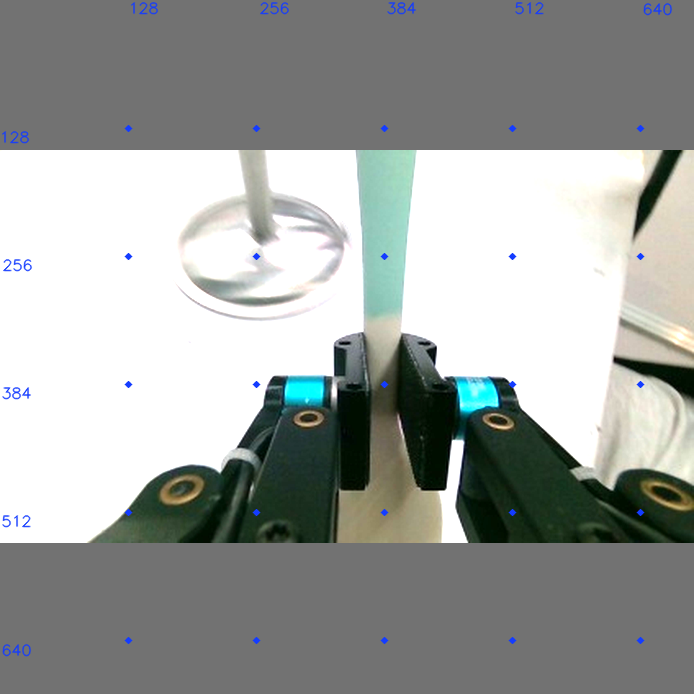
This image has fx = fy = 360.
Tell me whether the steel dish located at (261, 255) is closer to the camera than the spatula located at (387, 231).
no
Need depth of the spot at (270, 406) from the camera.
Maybe 7.8cm.
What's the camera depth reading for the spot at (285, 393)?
Approximately 7.9cm.
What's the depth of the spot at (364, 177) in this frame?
About 7.7cm.
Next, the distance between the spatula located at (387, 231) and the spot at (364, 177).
About 1.3cm apart.
